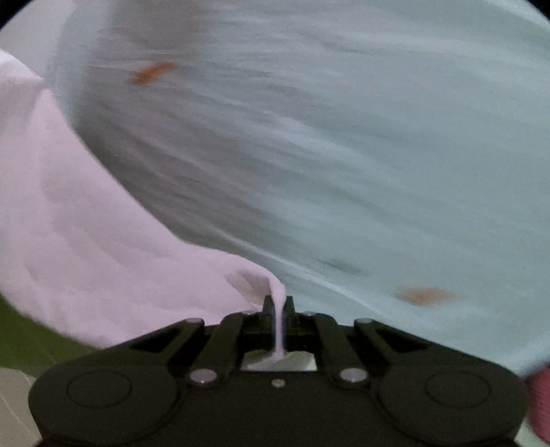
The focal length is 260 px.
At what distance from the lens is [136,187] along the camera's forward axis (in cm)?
35.1

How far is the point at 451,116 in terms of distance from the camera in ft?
0.63

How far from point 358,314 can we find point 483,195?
0.23 meters

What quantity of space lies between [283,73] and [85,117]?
1.316 ft

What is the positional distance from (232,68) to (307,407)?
29.9 centimetres

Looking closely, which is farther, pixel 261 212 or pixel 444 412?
pixel 261 212

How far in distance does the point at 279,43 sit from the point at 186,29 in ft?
0.45

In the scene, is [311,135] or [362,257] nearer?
[311,135]

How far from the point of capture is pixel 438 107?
19.4cm

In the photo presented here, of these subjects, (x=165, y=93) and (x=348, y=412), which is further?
(x=165, y=93)

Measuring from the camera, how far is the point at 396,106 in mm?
207

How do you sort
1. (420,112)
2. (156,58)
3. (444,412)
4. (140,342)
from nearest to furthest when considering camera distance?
(444,412)
(140,342)
(420,112)
(156,58)

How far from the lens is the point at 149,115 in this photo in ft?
0.96

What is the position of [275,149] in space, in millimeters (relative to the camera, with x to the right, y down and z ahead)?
(-6, -95, 258)

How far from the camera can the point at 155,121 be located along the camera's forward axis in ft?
0.96

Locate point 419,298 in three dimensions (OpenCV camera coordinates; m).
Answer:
(0.183, 0.079, 0.298)

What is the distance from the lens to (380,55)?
0.19m

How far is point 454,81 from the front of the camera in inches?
6.95

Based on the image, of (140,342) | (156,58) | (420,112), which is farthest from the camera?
(156,58)

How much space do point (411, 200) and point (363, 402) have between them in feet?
0.80

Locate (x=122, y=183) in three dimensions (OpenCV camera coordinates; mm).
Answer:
(-262, -92, 360)

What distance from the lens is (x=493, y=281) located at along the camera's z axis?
0.26 meters

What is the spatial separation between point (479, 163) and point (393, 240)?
0.439 feet
